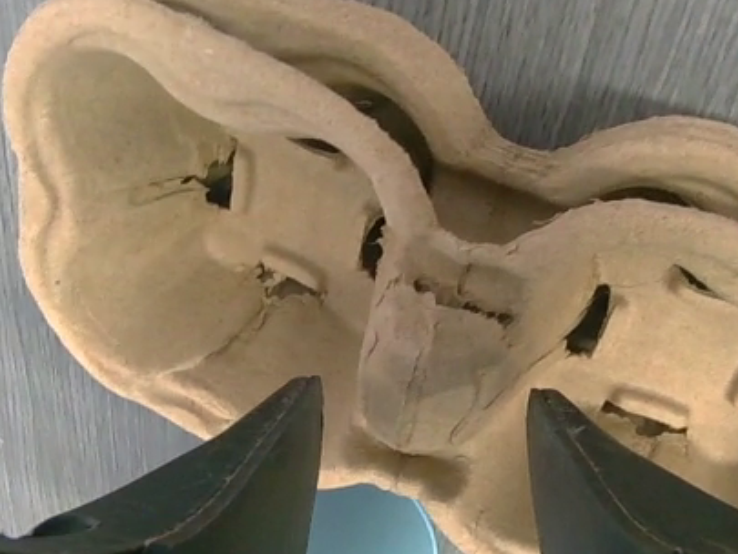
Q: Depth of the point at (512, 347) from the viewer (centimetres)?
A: 14
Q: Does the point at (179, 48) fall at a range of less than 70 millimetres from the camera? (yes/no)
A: No.
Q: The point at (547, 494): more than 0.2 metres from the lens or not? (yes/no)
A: No.
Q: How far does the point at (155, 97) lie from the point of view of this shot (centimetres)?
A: 17
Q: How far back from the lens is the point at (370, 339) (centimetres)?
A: 14
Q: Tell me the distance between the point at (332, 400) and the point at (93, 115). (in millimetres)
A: 84
